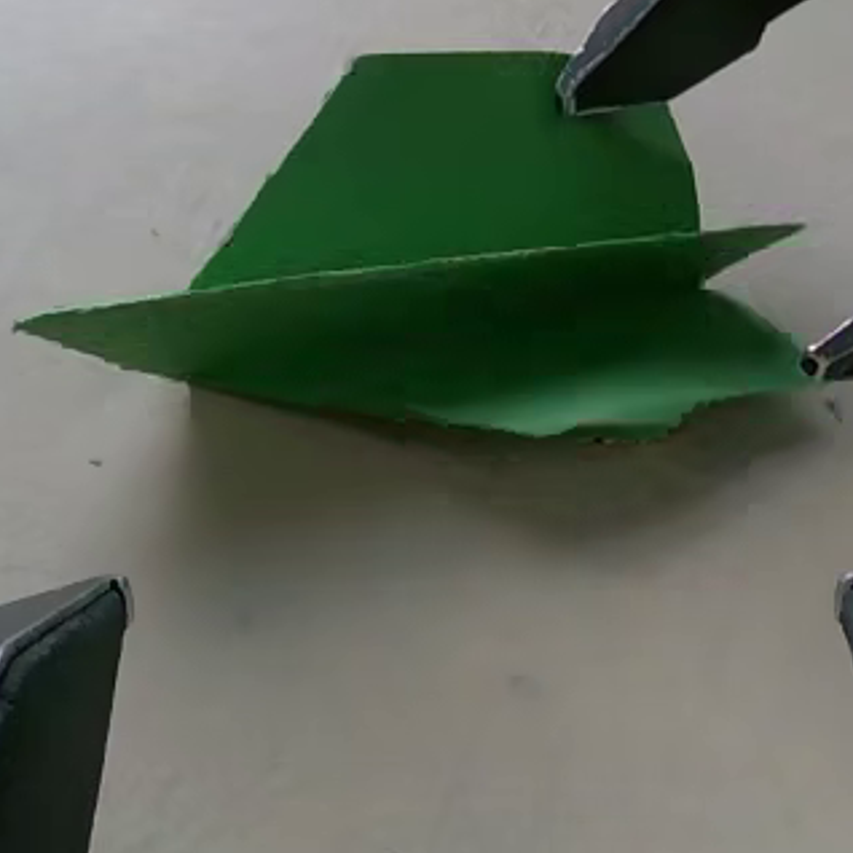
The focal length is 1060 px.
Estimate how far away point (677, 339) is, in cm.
21.2
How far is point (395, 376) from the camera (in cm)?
19.1
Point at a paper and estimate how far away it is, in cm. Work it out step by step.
Position in the image: (468, 253)
Edges: (411, 57), (411, 419)
Size in the image = 419 - 57 = 362 px
Physical size ≈ 6.6 cm
Distance from the camera = focal length * physical size / size in the image = 1060 * 6.6 / 362 = 19.3 cm
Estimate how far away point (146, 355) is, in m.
0.172
